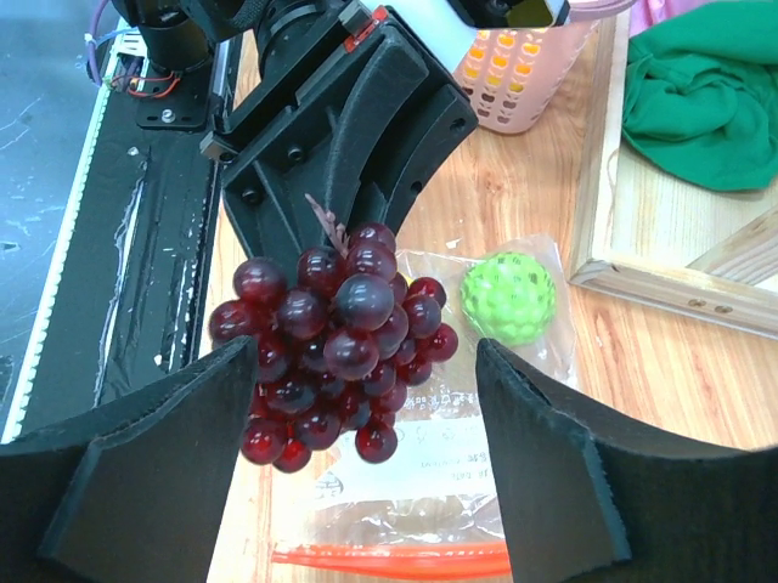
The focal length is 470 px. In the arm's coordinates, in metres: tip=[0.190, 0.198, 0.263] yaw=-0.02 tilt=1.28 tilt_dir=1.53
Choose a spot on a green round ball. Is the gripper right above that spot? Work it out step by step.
Green round ball: at (508, 290)
Spot straight below the gripper: (364, 350)
Offset right in the picture ≈ 0.114 m
Offset up in the picture ≈ 0.100 m
Picture right, in the arm's axes = (cos(yaw), sin(yaw)) = (cos(-0.02), sin(-0.02)) = (1.000, -0.020)
Picture up, in the arm's axes = (-sin(yaw), cos(yaw)) = (0.020, 1.000)
Move = offset right * picture right + offset up * picture up = 0.114 * (1.000, -0.020) + 0.100 * (0.020, 1.000) = (0.116, 0.098) m
New position = tip + move = (0.190, 0.198) + (0.116, 0.098) = (0.306, 0.296) m
Length of the move = sqrt(0.116^2 + 0.098^2) = 0.152 m
Lined up (within 0.02 m)? 0.152 >= 0.02, so no
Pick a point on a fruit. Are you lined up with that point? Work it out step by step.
Fruit: at (362, 298)
Spot straight below the gripper: (364, 350)
Offset right in the picture ≈ -0.001 m
Offset up in the picture ≈ 0.013 m
Picture right, in the arm's axes = (cos(yaw), sin(yaw)) = (cos(-0.02), sin(-0.02)) = (1.000, -0.020)
Picture up, in the arm's axes = (-sin(yaw), cos(yaw)) = (0.020, 1.000)
Move = offset right * picture right + offset up * picture up = -0.001 * (1.000, -0.020) + 0.013 * (0.020, 1.000) = (-0.001, 0.013) m
New position = tip + move = (0.190, 0.198) + (-0.001, 0.013) = (0.189, 0.211) m
Length of the move = sqrt((-0.001)^2 + 0.013^2) = 0.013 m
Lined up (within 0.02 m)? 0.013 < 0.02, so yes
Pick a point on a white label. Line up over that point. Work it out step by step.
White label: at (439, 460)
Spot straight below the gripper: (364, 350)
Offset right in the picture ≈ 0.052 m
Offset up in the picture ≈ -0.023 m
Picture right, in the arm's axes = (cos(yaw), sin(yaw)) = (cos(-0.02), sin(-0.02)) = (1.000, -0.020)
Picture up, in the arm's axes = (-sin(yaw), cos(yaw)) = (0.020, 1.000)
Move = offset right * picture right + offset up * picture up = 0.052 * (1.000, -0.020) + (-0.023) * (0.020, 1.000) = (0.052, -0.024) m
New position = tip + move = (0.190, 0.198) + (0.052, -0.024) = (0.242, 0.174) m
Length of the move = sqrt(0.052^2 + (-0.024)^2) = 0.057 m
Lined up already (within 0.02 m)? 0.057 >= 0.02, so no
